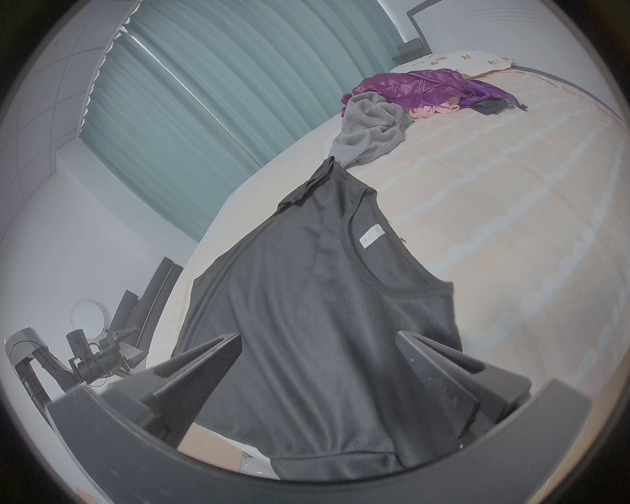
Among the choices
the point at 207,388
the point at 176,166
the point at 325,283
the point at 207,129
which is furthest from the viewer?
the point at 176,166

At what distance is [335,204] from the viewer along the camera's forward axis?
0.910ft

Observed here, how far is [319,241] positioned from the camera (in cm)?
25.6

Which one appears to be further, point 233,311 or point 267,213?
point 267,213

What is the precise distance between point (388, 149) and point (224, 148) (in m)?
1.734

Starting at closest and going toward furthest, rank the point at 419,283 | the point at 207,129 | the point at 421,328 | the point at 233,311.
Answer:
the point at 421,328 < the point at 419,283 < the point at 233,311 < the point at 207,129

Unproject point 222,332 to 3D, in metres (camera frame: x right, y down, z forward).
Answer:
(-0.170, 0.149, 0.274)

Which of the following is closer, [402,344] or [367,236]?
[402,344]

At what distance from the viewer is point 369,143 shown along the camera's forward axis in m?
0.282

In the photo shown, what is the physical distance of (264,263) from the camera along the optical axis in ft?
1.048

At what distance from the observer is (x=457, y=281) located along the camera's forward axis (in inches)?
4.80

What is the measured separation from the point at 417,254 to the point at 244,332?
10.19 inches

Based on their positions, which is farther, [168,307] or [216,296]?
[168,307]

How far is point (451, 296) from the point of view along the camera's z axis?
0.380ft

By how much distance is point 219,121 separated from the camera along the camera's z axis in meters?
1.186

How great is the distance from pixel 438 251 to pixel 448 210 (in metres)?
0.057

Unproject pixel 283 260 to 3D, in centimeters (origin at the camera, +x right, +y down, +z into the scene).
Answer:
(-5.4, 1.4, 28.9)

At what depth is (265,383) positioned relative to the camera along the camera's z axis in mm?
166

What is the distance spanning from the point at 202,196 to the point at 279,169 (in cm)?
162.5

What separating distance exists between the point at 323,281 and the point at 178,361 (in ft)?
0.564

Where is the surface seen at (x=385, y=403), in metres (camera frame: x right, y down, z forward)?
(0.053, 0.115, 0.096)

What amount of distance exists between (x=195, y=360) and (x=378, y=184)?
302 millimetres

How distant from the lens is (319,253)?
0.242m
